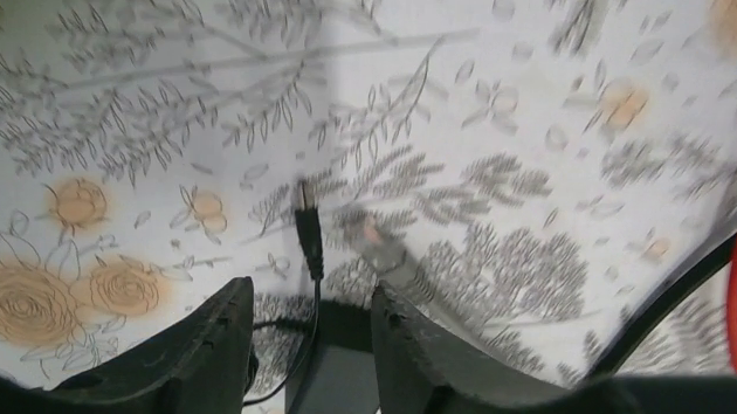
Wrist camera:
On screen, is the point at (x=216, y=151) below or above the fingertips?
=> above
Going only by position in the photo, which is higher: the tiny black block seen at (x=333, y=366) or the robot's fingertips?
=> the robot's fingertips
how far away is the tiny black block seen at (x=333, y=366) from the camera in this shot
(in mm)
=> 188 mm
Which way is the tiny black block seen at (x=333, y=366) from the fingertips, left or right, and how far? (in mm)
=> right: 8 mm
